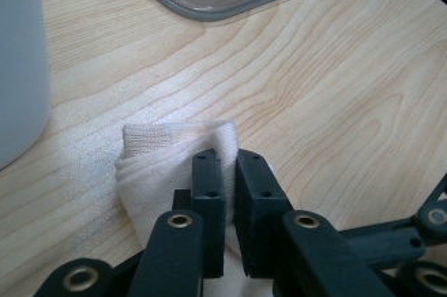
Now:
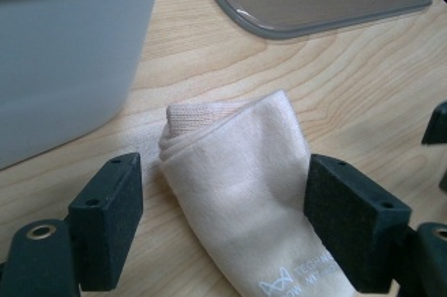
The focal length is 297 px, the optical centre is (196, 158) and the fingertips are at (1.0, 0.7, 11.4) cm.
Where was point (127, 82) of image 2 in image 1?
[41, 101]
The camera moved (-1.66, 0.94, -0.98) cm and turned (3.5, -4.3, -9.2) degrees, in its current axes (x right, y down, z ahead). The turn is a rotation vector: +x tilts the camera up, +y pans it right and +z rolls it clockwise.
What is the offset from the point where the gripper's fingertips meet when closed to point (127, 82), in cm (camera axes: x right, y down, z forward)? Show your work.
In image 1: (41, 101)
Lens distortion: small
Without the rotation = (41, 101) rotated by (-3.5, 4.3, 9.2) degrees = (79, 100)
Shift in x = 79 - 127 = -48 px
Pixels from centre = 79 - 196 = -117 px
Depth = (focal length × move right - pixels from centre × move ahead) / shift = (297 × (-1.66) - (-117) × (-0.98)) / (-48) = (-493.02 - 114.66) / (-48) = -607.68 / (-48) = 12.7 cm
Right of the camera = (x - centre x) × depth / focal length = (127 - 196) × 12.7 / 297 = -3.0 cm
Down from the camera = (y - centre y) × depth / focal length = (82 - 158) × 12.7 / 297 = -3.2 cm
From the fingertips = (right, down, depth) - fingertips = (-3.0, -3.2, 12.7) - (1.0, 0.7, 11.4) = (-4.0, -3.9, 1.3) cm
Between the fingers? no
